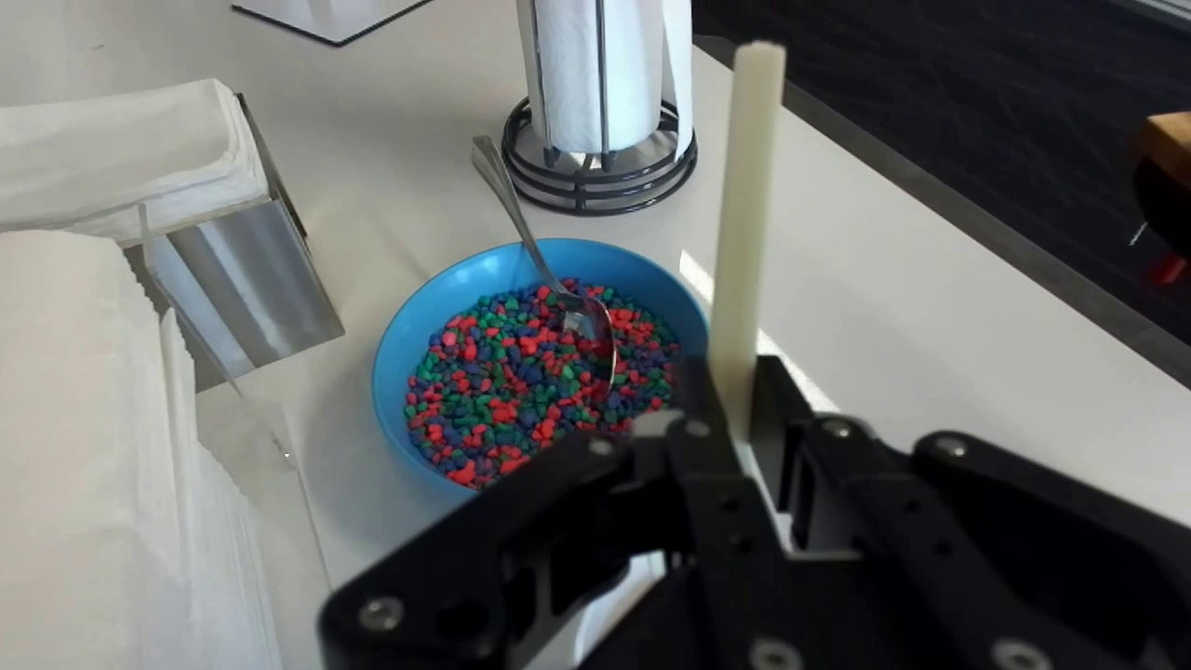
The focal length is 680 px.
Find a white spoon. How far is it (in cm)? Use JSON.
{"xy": [749, 187], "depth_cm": 14.8}
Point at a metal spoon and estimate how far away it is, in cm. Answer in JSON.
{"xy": [511, 199], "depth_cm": 41.6}
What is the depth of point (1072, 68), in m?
2.06
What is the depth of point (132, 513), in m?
0.18
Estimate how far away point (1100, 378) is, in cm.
40.7
